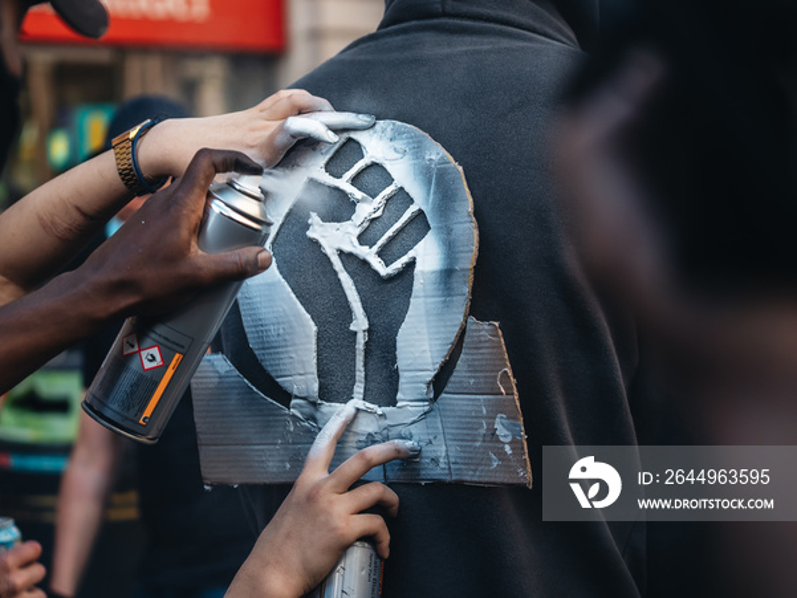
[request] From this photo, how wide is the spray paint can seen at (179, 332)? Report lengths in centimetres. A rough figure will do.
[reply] approx. 6 centimetres
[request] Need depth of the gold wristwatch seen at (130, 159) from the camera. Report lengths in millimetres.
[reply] approx. 1113 millimetres
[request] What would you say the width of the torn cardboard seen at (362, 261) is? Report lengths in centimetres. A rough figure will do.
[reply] approx. 27 centimetres
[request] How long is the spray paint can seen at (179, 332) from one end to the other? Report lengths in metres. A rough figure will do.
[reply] approx. 0.21 metres
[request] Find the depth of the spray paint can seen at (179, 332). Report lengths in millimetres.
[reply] approx. 970 millimetres
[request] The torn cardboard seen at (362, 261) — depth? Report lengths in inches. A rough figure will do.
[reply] approx. 41 inches
